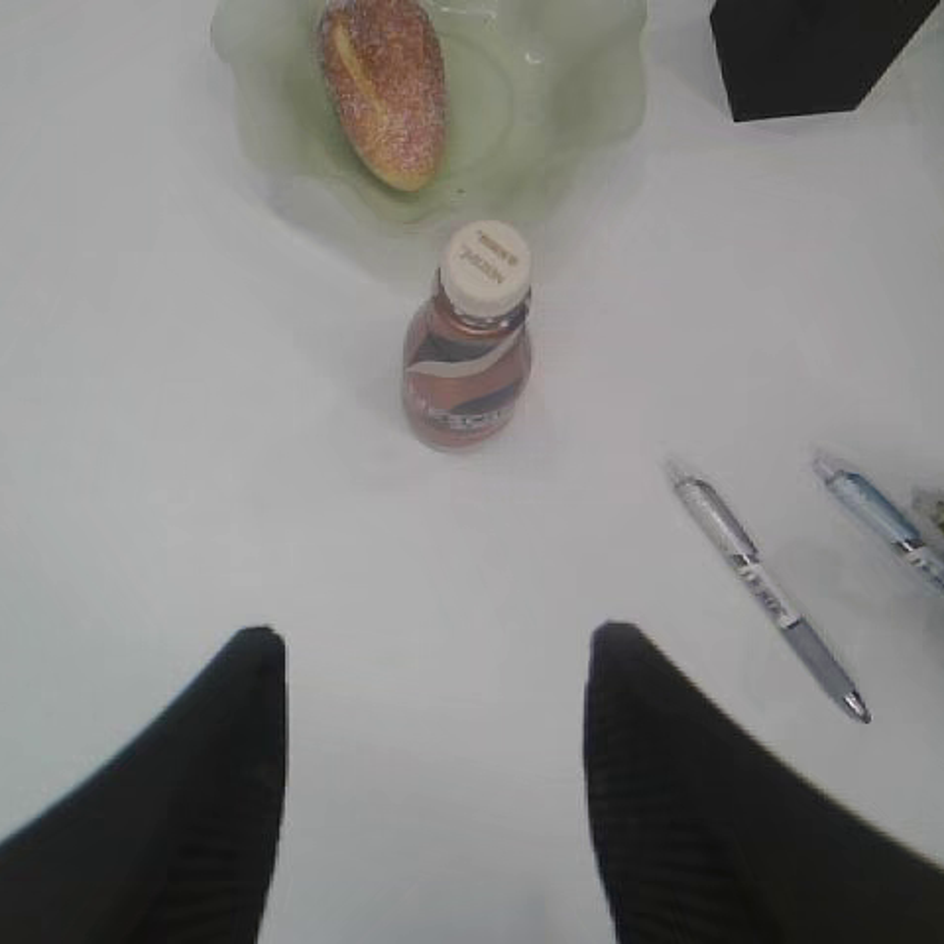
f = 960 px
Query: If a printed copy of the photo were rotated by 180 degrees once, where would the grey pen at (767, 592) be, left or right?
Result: left
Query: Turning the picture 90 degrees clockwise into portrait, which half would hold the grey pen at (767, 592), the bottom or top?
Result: bottom
